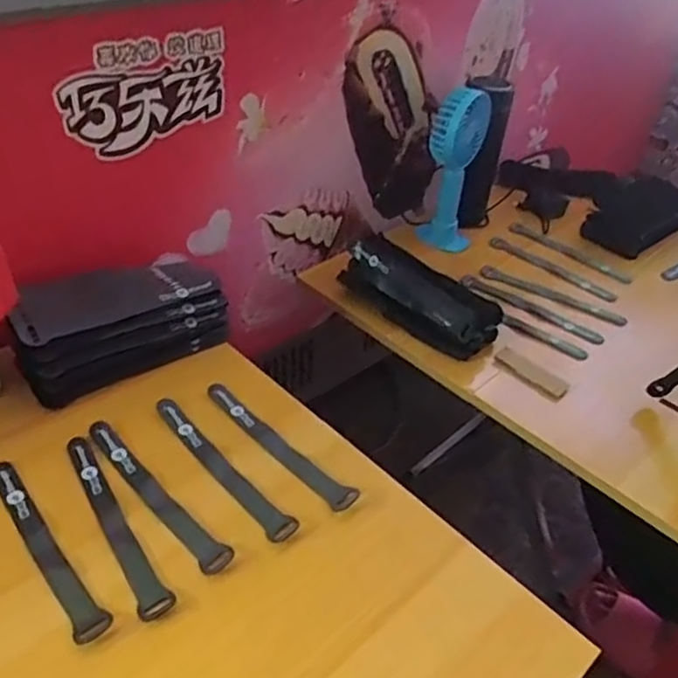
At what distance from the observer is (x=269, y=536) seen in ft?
1.706

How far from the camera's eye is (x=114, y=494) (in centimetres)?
54.7

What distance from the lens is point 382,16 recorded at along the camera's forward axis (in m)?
0.777

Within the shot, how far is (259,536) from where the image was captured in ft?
1.702

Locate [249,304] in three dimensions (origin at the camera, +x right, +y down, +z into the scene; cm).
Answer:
(-12.7, -4.9, 91.9)

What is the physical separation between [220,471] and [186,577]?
105mm

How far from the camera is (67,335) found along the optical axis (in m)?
0.595

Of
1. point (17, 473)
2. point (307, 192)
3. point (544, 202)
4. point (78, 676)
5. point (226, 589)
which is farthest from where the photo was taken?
point (544, 202)

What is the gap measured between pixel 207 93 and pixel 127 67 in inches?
3.72

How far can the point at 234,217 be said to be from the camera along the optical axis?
0.822 meters

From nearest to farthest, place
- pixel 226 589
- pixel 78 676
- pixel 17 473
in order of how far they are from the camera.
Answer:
pixel 78 676, pixel 226 589, pixel 17 473

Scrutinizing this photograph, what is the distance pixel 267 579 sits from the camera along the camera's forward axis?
19.20 inches

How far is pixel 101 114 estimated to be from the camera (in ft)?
2.049

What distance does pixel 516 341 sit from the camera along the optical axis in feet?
2.622

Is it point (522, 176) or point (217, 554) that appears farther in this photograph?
point (522, 176)

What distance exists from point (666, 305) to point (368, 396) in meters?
0.642

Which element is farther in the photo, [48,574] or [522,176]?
[522,176]

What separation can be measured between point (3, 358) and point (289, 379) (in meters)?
0.645

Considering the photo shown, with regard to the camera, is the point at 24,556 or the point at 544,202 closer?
the point at 24,556

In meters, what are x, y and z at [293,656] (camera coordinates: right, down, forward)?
(-0.031, 0.217, 0.443)

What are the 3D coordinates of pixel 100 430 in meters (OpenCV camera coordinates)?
(-0.219, 0.084, 0.593)

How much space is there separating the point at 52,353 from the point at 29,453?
0.299ft

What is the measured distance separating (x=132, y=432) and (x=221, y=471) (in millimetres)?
94
